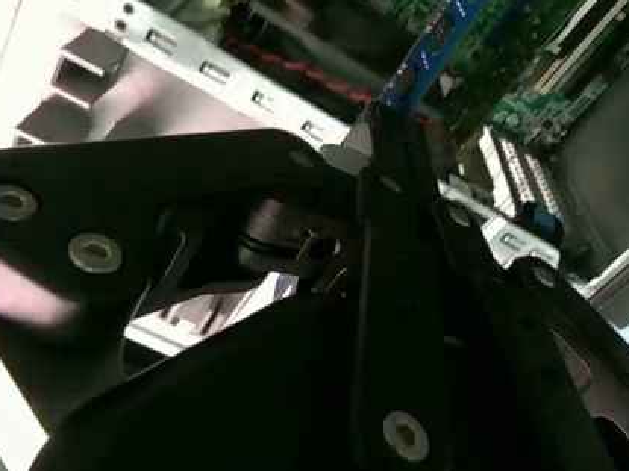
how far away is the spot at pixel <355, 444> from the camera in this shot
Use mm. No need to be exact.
64 mm
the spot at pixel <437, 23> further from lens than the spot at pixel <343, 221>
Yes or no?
yes
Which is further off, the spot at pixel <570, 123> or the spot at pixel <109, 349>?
the spot at pixel <570, 123>
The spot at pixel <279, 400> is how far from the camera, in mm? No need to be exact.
72 mm
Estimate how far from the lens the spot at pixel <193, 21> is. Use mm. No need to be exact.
258 mm
